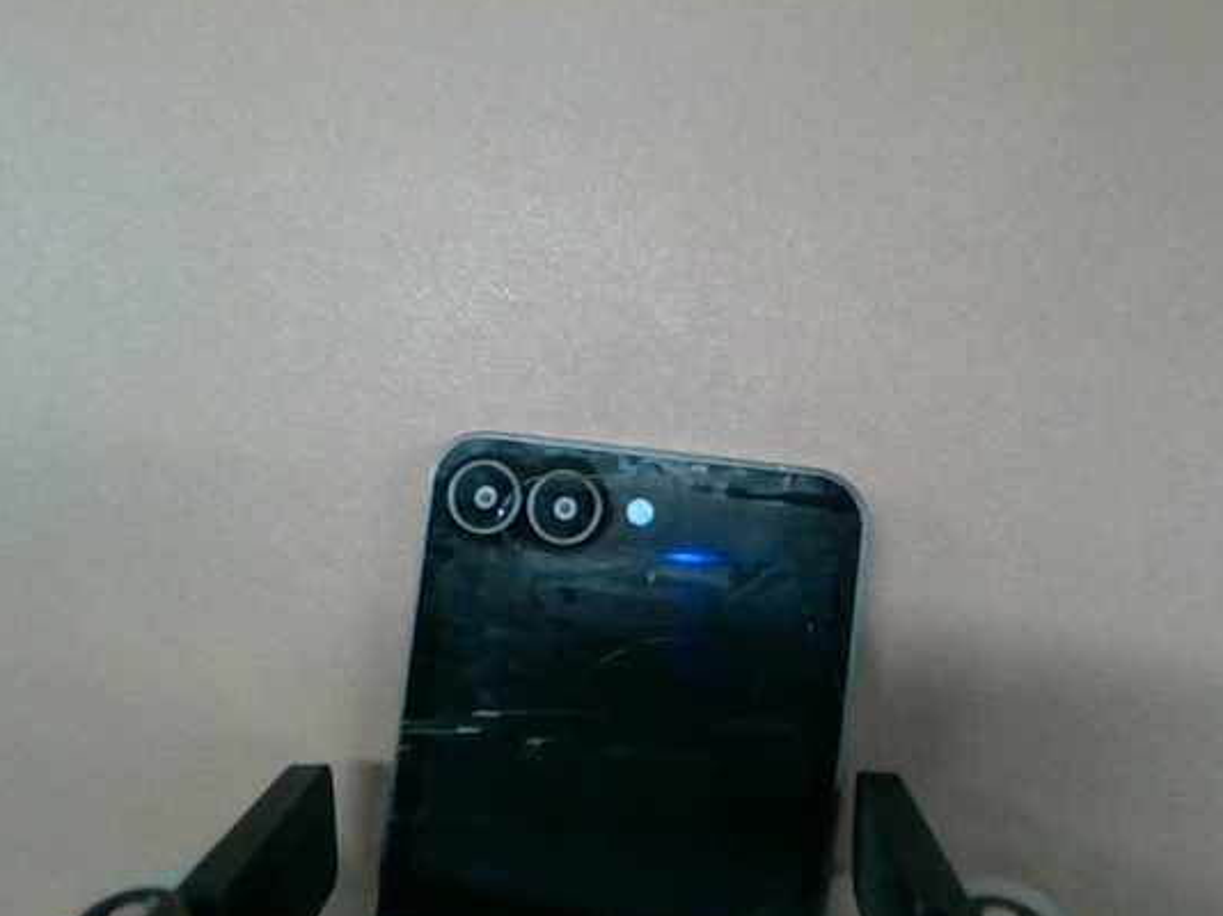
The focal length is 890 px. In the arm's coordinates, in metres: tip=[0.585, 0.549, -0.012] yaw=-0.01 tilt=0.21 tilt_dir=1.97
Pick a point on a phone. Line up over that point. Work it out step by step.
Phone: at (637, 633)
Where the gripper would land: (602, 793)
Error right in the image ≈ 0.009 m
Error up in the image ≈ 0.032 m
Image right, in the arm's axes = (cos(yaw), sin(yaw)) = (cos(-0.01), sin(-0.01)) = (1.000, -0.010)
Image up, in the arm's axes = (-sin(yaw), cos(yaw)) = (0.010, 1.000)
Move = error right × image right + error up × image up = 0.009 × (1.000, -0.010) + 0.032 × (0.010, 1.000) = (0.009, 0.032) m
New position = tip + move = (0.585, 0.549) + (0.009, 0.032) = (0.594, 0.581) m
Distance to move = √(0.009² + 0.032²) = 0.033 m
Lined up before the move (within 0.02 m)? 0.033 ≥ 0.02, so no
